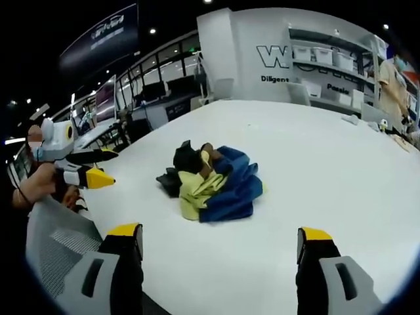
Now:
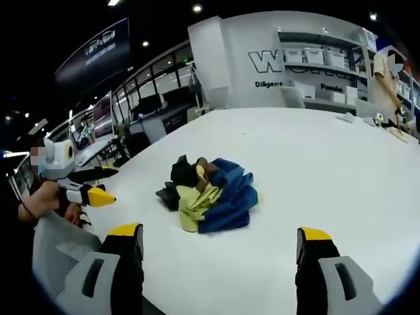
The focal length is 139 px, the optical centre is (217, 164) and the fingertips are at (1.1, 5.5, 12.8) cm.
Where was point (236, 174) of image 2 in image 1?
[241, 163]
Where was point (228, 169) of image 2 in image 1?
[233, 157]
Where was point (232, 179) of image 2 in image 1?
[237, 168]
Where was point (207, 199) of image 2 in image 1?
[211, 187]
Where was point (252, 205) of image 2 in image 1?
[256, 196]
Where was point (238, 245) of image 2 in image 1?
[240, 236]
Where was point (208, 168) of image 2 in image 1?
[212, 155]
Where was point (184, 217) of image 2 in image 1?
[184, 204]
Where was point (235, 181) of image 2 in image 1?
[240, 170]
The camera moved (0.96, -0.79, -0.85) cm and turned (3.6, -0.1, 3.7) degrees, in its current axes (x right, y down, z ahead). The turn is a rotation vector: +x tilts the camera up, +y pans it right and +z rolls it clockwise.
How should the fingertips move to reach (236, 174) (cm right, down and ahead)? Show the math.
Same point in image 1: (241, 163)
Lens distortion: small
Corrected for the turn = (241, 163) rotated by (-3.6, 0.1, -3.7) degrees = (241, 170)
Shift in x = 241 - 236 = 5 px, too small to triangulate
Estimated depth ≈ 23.2 cm
Right of the camera = (x - centre x) * depth / focal length = (236 - 217) * 23.2 / 139 = 3.2 cm
Down from the camera = (y - centre y) * depth / focal length = (174 - 164) * 23.2 / 139 = 1.7 cm
From the fingertips = (right, down, depth) - fingertips = (3.2, 1.7, 23.2) - (1.1, 5.5, 12.8) = (2.1, -3.8, 10.4) cm
If I closed now, would that point be between the fingertips? no
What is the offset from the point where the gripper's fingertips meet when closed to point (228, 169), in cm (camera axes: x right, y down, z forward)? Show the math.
Same point in image 1: (233, 157)
Lens distortion: small
Corrected for the turn = (233, 157) rotated by (-3.6, 0.1, -3.7) degrees = (233, 165)
Shift in x = 233 - 228 = 5 px, too small to triangulate
Estimated depth ≈ 26.6 cm
Right of the camera ≈ 1.9 cm
Down from the camera ≈ 1.0 cm
From the fingertips = (right, down, depth) - fingertips = (1.9, 1.0, 26.6) - (1.1, 5.5, 12.8) = (0.8, -4.5, 13.8) cm
If I closed now, would that point be between the fingertips? no
